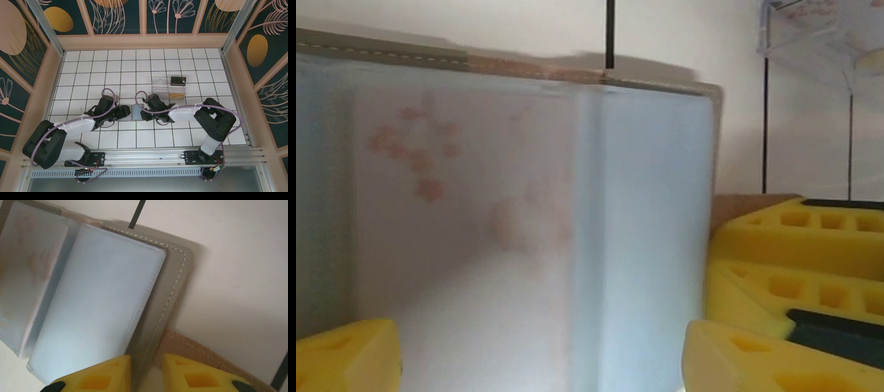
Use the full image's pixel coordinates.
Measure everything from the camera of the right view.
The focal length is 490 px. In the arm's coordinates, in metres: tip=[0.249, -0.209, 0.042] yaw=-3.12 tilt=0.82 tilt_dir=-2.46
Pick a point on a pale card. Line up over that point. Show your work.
Pale card: at (421, 151)
Going straight down, the gripper lands at: (480, 315)
Gap right in the image ≈ -0.014 m
Gap up in the image ≈ 0.037 m
Image right, in the arm's axes = (cos(yaw), sin(yaw)) = (cos(-3.12), sin(-3.12)) = (-1.000, -0.022)
Image up, in the arm's axes = (-sin(yaw), cos(yaw)) = (0.022, -1.000)
Move = gap right · image right + gap up · image up = -0.014 · (-1.000, -0.022) + 0.037 · (0.022, -1.000) = (0.015, -0.037) m
Target = tip + move = (0.249, -0.209) + (0.015, -0.037) = (0.264, -0.246) m
Length of the move = √(0.015² + (-0.037)²) = 0.040 m
Lined up already (within 0.02 m)? 0.040 ≥ 0.02, so no
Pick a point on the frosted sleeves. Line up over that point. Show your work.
Frosted sleeves: at (635, 236)
Going straight down, the gripper lands at: (480, 315)
Gap right in the image ≈ 0.053 m
Gap up in the image ≈ 0.014 m
Image right, in the arm's axes = (cos(yaw), sin(yaw)) = (cos(-3.12), sin(-3.12)) = (-1.000, -0.022)
Image up, in the arm's axes = (-sin(yaw), cos(yaw)) = (0.022, -1.000)
Move = gap right · image right + gap up · image up = 0.053 · (-1.000, -0.022) + 0.014 · (0.022, -1.000) = (-0.053, -0.015) m
Target = tip + move = (0.249, -0.209) + (-0.053, -0.015) = (0.196, -0.224) m
Length of the move = √((-0.053)² + (-0.015)²) = 0.055 m
Lined up already (within 0.02 m)? 0.055 ≥ 0.02, so no
